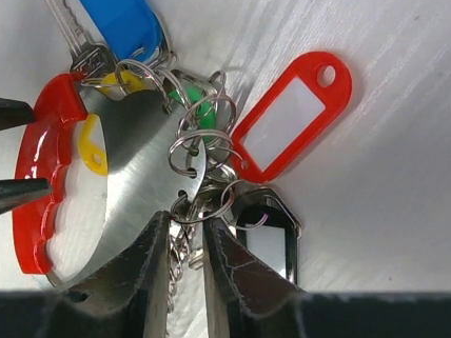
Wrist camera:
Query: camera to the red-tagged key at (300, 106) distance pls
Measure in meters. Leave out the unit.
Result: 0.127
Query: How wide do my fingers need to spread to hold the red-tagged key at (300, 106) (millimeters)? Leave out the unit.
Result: 21
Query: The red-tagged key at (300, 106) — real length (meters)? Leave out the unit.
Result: 0.048
